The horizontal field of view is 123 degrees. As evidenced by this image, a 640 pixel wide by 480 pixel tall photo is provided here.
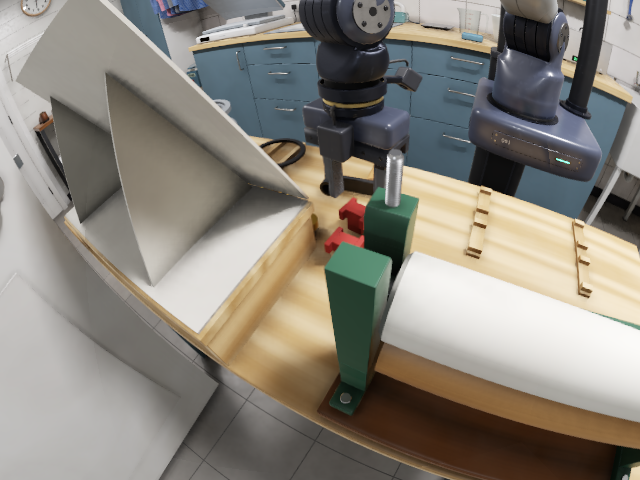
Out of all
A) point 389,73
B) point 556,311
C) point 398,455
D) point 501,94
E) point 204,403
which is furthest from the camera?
point 389,73

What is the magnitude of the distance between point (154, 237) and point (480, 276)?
27.6 cm

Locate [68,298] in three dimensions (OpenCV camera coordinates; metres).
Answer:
(-0.503, 0.117, 0.440)

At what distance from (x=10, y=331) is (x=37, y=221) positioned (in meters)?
0.215

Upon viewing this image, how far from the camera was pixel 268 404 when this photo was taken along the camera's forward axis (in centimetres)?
97.5

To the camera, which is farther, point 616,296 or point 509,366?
point 616,296

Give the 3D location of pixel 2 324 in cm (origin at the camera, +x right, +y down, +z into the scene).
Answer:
(-56.6, 15.1, 29.8)

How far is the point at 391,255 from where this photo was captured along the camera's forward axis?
16.3cm

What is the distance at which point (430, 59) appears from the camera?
45.93 inches

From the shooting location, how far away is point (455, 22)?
4.475ft

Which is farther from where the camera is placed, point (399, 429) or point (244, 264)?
point (244, 264)

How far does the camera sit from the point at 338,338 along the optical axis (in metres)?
0.175

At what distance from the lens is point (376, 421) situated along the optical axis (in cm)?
22.9

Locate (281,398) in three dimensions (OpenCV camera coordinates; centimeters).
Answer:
(-3.9, 15.9, 26.9)

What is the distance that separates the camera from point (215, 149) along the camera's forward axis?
0.924ft

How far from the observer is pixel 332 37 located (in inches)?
8.48

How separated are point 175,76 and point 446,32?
1600mm

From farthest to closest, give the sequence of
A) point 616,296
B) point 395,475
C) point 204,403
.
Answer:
point 204,403
point 395,475
point 616,296

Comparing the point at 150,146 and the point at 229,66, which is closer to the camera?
the point at 150,146

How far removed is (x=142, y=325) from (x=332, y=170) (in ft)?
2.037

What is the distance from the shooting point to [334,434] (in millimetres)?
880

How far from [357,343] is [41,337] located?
24.35 inches

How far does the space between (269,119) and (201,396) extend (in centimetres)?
174.9
